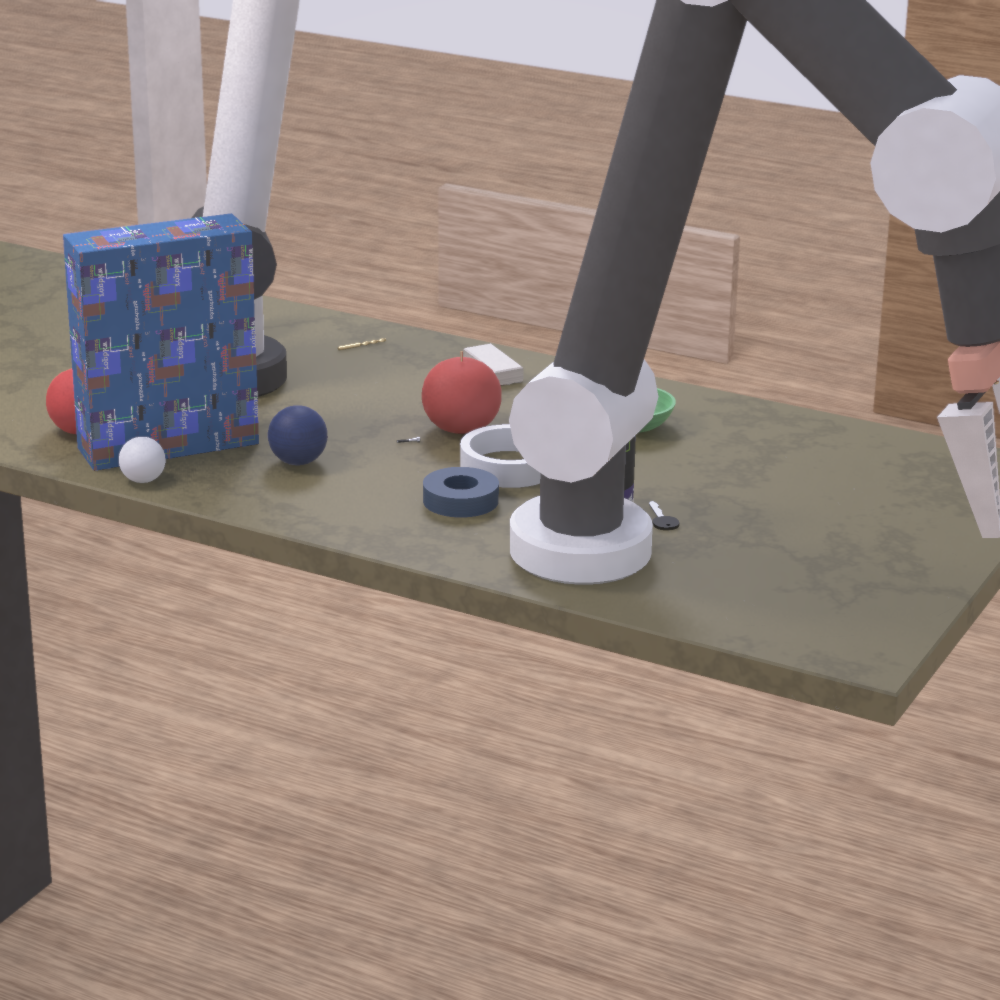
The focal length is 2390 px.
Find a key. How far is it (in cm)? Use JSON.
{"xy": [662, 519], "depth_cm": 216.1}
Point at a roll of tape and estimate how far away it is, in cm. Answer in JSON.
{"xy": [460, 492], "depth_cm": 217.0}
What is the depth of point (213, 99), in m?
6.781
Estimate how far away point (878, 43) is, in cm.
178.5
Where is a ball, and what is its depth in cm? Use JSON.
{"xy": [297, 435], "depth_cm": 223.2}
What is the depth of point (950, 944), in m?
3.144
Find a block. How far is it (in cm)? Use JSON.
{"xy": [497, 363], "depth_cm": 246.0}
